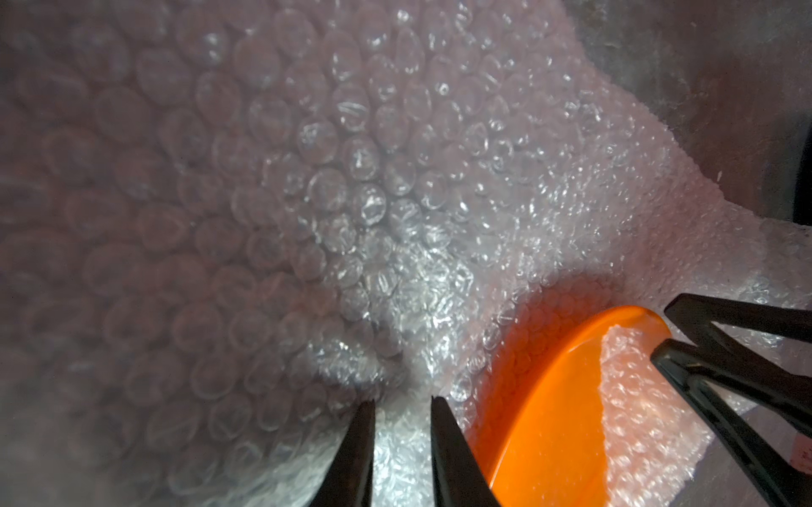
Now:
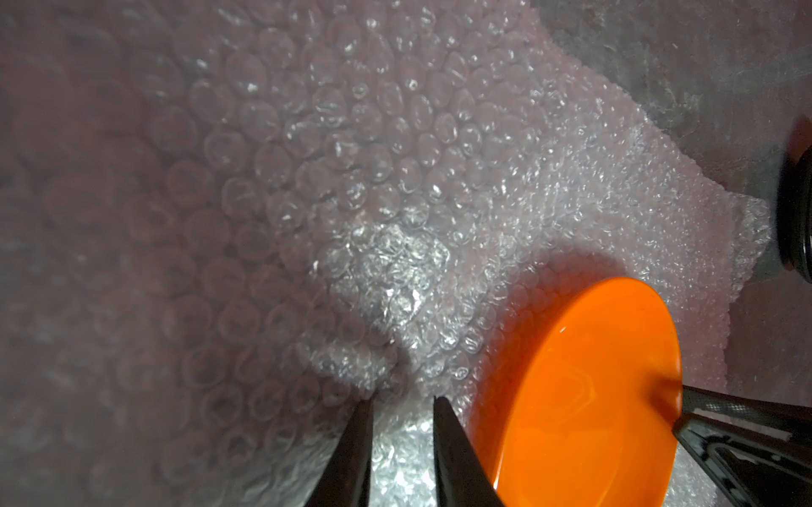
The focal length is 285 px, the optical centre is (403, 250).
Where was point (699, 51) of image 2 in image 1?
[723, 24]
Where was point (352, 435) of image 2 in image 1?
on the gripper
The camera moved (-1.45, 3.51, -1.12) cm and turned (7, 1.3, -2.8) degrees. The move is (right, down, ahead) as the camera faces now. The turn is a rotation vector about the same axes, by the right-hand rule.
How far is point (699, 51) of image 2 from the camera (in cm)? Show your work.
Same point in image 1: (723, 24)
Lens distortion: small, but non-square pixels can throw off triangulation
Depth by eye ≈ 19.8 cm
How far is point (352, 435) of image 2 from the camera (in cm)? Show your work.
Same point in image 1: it moves with the camera, so can't triangulate
Depth by eye ≈ 7.6 cm
